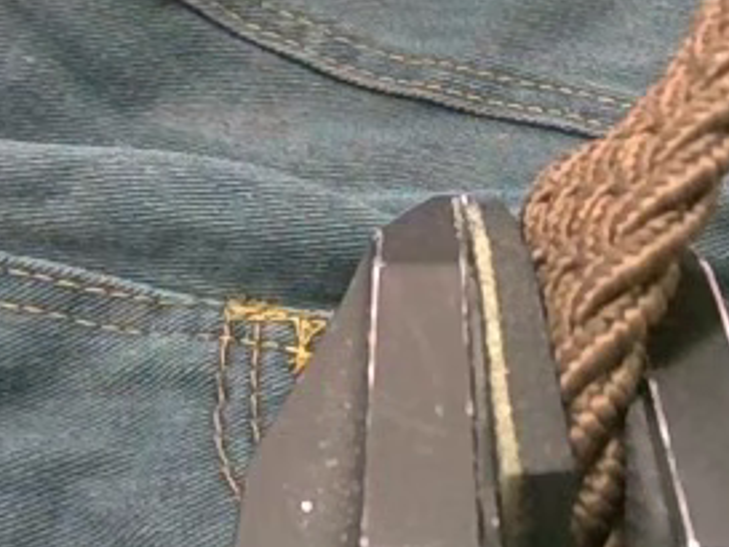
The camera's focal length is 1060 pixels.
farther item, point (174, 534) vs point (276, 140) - Point (276, 140)
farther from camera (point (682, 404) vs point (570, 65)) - Point (570, 65)
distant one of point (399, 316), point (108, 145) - Point (108, 145)
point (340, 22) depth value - 20.8 cm
